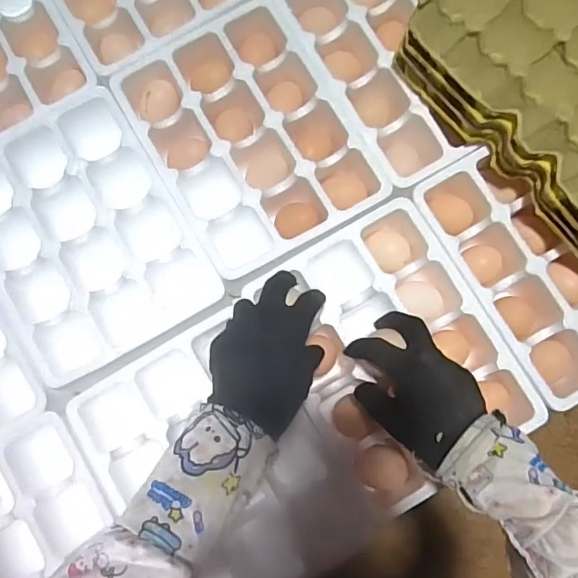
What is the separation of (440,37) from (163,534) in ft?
1.427

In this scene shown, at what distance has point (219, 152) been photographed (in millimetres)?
484

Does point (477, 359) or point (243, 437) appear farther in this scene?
point (477, 359)

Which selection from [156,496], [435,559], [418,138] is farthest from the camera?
[435,559]

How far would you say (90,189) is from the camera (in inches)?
18.63

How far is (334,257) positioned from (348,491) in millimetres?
213

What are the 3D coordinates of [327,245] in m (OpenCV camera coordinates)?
(0.036, -0.040, 0.468)

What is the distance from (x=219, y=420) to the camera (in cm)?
31.5

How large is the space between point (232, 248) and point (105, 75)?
21.7cm

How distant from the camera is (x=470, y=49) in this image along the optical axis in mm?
428

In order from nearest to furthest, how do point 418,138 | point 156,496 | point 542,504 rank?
point 156,496
point 542,504
point 418,138

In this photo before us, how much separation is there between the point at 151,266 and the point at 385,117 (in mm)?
285

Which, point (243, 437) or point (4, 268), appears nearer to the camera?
point (243, 437)

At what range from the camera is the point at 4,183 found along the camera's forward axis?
47.1cm

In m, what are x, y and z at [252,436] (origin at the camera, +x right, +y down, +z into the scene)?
(-0.023, 0.094, 0.311)

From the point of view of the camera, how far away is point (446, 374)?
0.361 m

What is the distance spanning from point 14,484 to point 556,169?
536mm

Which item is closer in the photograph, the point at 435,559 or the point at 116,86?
the point at 116,86

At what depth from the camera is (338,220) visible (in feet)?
1.541

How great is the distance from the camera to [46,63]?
1.699 ft

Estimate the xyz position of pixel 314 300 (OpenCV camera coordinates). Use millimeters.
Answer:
(21, 10, 406)

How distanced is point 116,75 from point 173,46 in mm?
64

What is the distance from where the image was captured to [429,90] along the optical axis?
0.480 m
